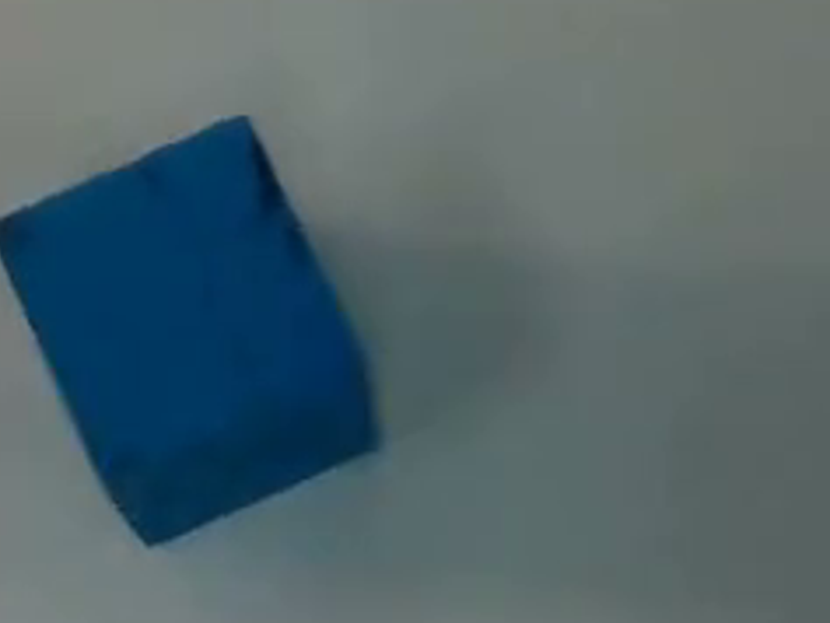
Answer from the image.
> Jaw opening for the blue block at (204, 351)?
About 4.7 cm
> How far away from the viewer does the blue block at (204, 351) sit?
About 34.6 cm
